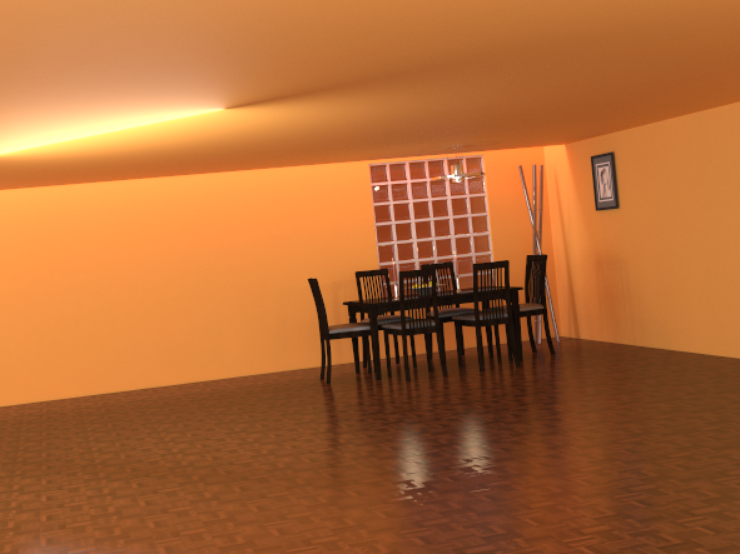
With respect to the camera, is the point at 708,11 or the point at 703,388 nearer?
the point at 708,11

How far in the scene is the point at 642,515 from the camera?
3.92m

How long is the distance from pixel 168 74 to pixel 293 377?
530cm

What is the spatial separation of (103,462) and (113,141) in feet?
5.67

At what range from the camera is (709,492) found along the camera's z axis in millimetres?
4167

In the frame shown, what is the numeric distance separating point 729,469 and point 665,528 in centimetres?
88

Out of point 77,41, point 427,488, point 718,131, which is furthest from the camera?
point 718,131

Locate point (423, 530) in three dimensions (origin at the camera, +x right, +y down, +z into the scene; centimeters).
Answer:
(19, 90, 397)

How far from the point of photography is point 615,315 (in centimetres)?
926

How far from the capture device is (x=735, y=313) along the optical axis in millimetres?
7668

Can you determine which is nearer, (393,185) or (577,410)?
(577,410)

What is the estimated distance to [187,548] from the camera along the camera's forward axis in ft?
13.2

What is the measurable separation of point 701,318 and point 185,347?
4.11 metres

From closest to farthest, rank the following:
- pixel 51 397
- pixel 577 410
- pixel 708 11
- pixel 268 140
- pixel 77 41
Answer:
pixel 77 41
pixel 708 11
pixel 577 410
pixel 268 140
pixel 51 397

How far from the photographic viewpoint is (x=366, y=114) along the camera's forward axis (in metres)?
5.88

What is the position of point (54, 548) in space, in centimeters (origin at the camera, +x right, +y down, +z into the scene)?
(-120, 103, 418)

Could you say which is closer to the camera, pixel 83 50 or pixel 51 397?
pixel 83 50

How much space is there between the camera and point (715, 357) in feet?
25.8

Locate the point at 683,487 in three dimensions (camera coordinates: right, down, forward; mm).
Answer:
(1184, 796, 4276)

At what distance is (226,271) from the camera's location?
9373mm

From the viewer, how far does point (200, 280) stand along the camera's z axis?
9.31 m

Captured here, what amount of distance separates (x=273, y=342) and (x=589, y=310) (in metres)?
2.74

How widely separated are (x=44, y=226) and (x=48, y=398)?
1.40m
